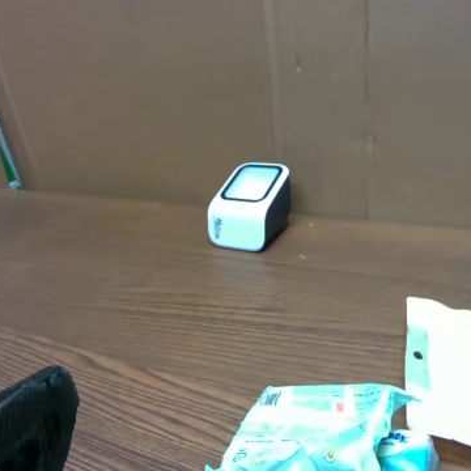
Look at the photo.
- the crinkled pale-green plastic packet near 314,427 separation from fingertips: 188 mm
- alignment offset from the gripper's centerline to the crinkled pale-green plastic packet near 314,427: 19 mm to the right, 146 mm down
